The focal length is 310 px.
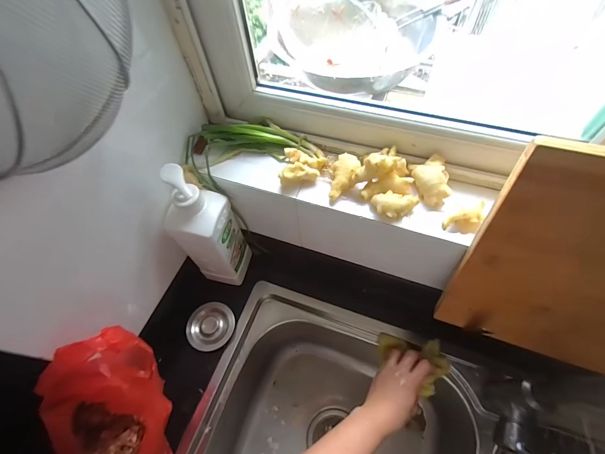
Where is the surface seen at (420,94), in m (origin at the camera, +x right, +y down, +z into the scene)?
(0.233, -0.261, 0.618)

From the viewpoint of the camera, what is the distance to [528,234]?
0.330 meters

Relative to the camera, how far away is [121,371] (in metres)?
0.367

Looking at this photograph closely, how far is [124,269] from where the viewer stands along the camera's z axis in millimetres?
444

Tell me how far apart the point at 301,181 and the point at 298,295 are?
0.256 meters

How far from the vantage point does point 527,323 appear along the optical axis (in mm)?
405

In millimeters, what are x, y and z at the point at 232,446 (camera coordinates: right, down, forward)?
(-131, 412, 588)

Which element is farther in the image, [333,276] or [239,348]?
[333,276]

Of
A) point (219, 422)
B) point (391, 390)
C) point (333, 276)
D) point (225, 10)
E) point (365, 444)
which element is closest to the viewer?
point (225, 10)

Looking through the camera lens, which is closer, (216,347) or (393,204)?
(393,204)

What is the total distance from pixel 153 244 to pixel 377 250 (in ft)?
1.588

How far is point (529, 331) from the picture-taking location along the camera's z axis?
1.351 ft

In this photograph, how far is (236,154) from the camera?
1.590 ft

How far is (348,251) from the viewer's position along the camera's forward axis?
753mm

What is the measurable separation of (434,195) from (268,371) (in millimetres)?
504

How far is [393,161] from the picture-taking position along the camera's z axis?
400 mm

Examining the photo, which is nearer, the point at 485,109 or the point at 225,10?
the point at 225,10

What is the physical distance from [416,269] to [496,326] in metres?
0.271

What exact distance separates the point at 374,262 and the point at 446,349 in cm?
23.6

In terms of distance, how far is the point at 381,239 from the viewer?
0.738m

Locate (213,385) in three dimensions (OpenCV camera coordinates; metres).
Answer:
(-0.150, 0.266, 0.527)

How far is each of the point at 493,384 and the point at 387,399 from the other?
0.202 m

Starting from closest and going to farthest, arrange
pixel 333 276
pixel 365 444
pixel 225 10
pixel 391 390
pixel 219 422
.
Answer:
1. pixel 225 10
2. pixel 365 444
3. pixel 391 390
4. pixel 219 422
5. pixel 333 276
